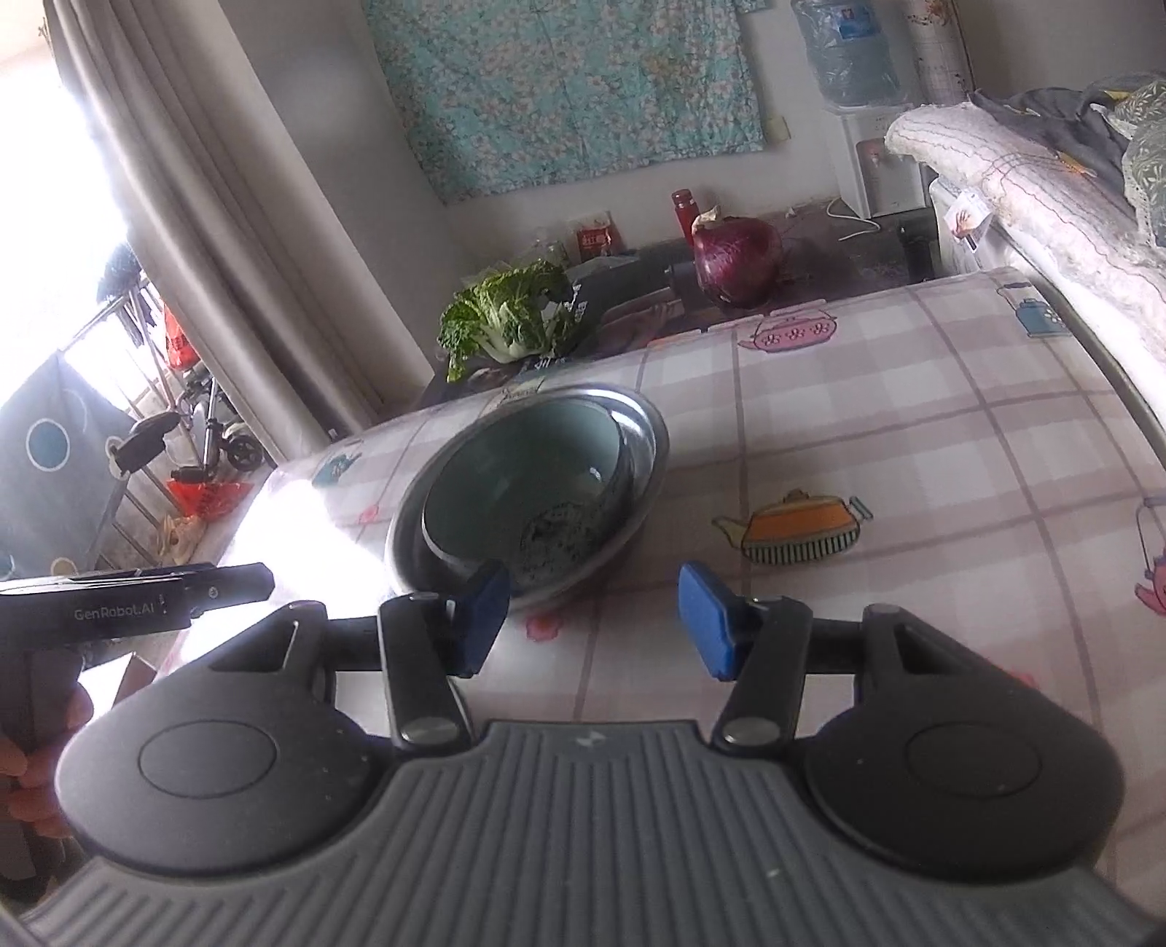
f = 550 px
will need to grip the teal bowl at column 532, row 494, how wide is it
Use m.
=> About 0.107 m.
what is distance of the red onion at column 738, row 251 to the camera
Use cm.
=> 47.4 cm or so.
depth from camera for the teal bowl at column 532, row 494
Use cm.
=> It's about 31.4 cm away.
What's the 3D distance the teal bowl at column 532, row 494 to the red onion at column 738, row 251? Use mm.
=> About 313 mm, straight-line.
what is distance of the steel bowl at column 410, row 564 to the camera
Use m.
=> Around 0.275 m.
